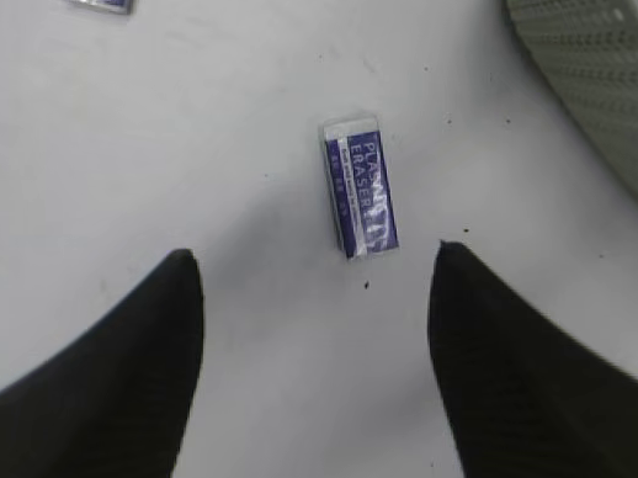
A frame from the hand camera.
What's the span of the blue-and-white eraser located at (352, 142) along its longest direction, in centimetres?

5

Edge to edge, how wide is the blue-and-white eraser located at (352, 142), in centimetres?

2

Could you estimate how far the blue-and-white eraser located at (352, 142) is from the camera, in centimetres?

22

